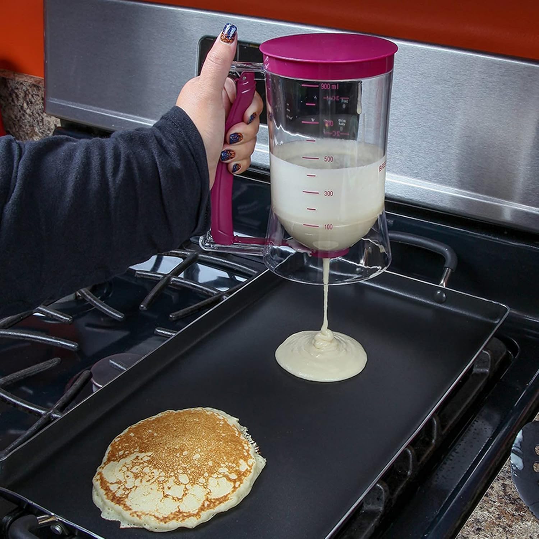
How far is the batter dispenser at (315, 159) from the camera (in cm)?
67.0
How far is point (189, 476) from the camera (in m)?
0.68
